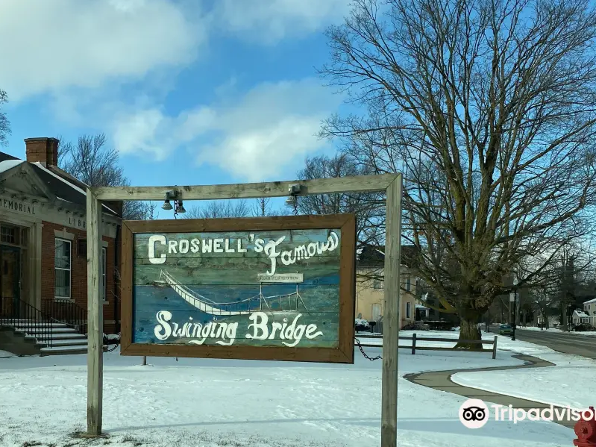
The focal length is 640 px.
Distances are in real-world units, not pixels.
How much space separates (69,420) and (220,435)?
2.20 m

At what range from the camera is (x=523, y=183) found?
2394 centimetres

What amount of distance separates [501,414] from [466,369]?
8661 mm

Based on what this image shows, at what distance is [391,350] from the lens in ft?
21.8

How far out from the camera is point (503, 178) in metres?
24.1

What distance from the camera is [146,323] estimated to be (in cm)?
774

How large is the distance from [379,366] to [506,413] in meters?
7.52

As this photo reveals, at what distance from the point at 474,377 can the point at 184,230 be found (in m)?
10.6

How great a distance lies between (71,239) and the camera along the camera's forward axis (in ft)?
78.1

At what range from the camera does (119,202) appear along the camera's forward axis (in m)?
28.9

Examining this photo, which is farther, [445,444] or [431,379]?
[431,379]

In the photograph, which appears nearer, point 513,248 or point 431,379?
point 431,379

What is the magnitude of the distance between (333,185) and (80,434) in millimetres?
4109

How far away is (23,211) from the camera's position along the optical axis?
2082 centimetres

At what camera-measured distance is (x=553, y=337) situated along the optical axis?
50795mm

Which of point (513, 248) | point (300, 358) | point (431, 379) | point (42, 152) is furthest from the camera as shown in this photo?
point (42, 152)

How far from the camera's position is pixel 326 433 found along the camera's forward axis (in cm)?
795

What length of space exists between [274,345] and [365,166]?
19.8 metres

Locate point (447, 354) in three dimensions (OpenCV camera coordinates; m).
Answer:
(5.60, 4.91, 23.99)

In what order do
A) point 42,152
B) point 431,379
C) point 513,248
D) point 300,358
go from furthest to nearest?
point 42,152
point 513,248
point 431,379
point 300,358

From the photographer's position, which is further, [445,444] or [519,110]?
[519,110]

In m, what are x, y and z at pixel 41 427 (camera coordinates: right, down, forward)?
(-3.14, 2.49, 7.78)

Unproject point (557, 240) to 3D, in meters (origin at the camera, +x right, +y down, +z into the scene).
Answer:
(9.57, 0.63, 23.70)
